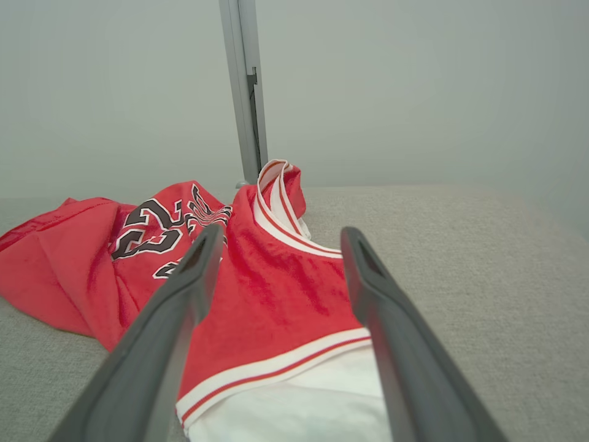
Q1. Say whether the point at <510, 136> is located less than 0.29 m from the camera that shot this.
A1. Nope

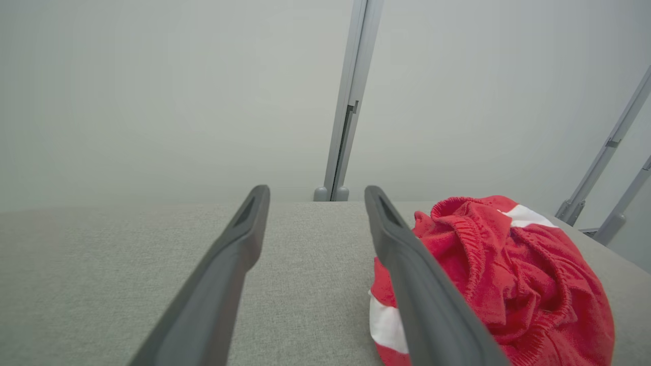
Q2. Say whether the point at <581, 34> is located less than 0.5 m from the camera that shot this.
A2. Nope

